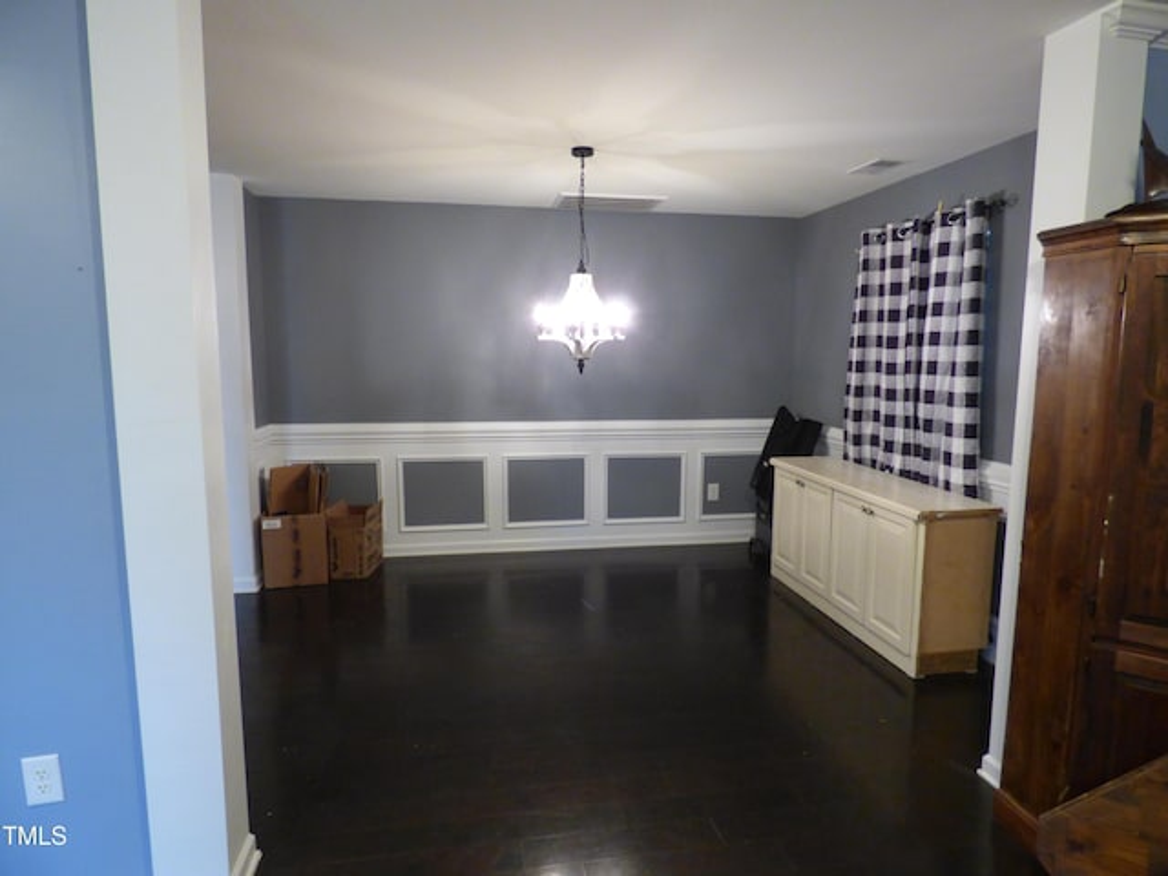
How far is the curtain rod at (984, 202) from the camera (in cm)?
318.2
